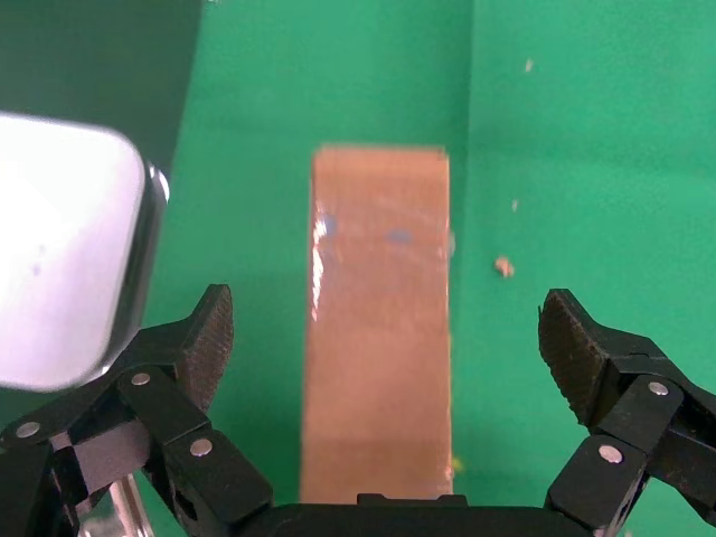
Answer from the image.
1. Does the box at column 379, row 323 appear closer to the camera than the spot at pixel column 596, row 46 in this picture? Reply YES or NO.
YES
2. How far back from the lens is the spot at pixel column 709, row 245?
about 40.3 centimetres
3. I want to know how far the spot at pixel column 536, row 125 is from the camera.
about 42.8 centimetres
